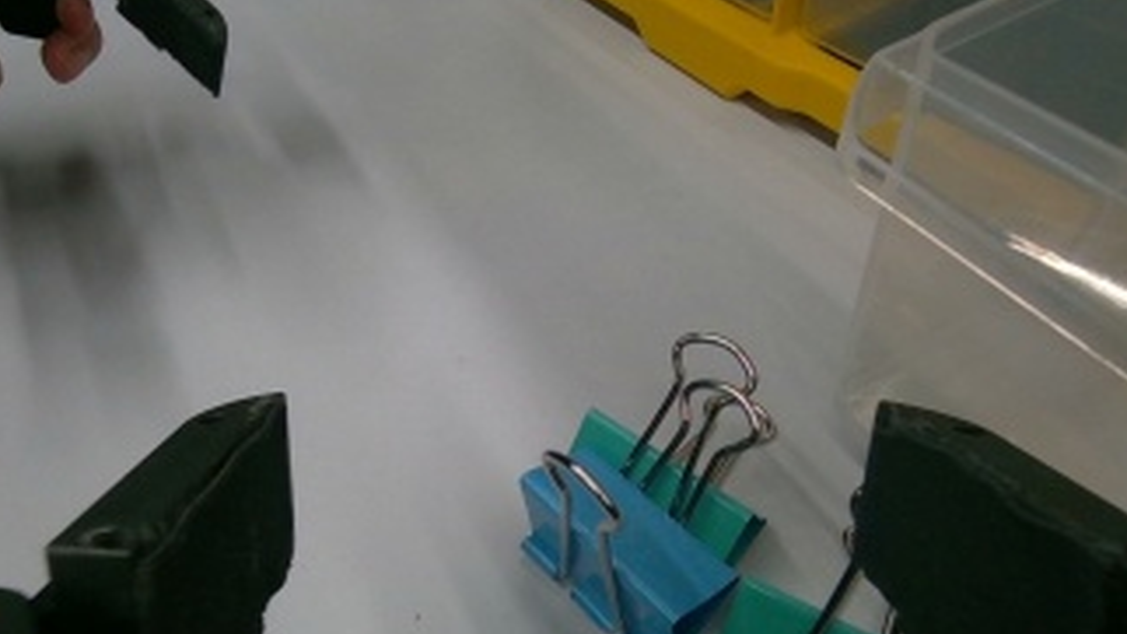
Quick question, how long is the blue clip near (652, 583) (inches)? I'd put the blue clip near (652, 583) at 1.7 in.
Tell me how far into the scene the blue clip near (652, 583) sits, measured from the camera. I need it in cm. Somewhere near 13.8 cm.
